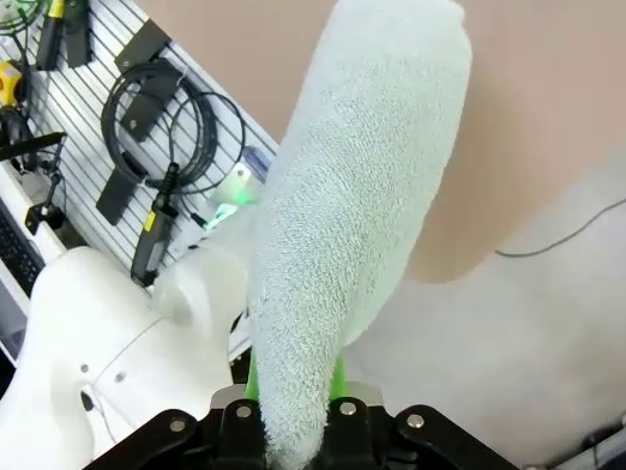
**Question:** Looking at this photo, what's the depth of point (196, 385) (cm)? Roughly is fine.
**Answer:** 39 cm.

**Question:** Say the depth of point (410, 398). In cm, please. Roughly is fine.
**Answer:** 161 cm.

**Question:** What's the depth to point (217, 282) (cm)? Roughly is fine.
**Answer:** 50 cm.

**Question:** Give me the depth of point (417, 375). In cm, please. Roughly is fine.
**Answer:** 157 cm.

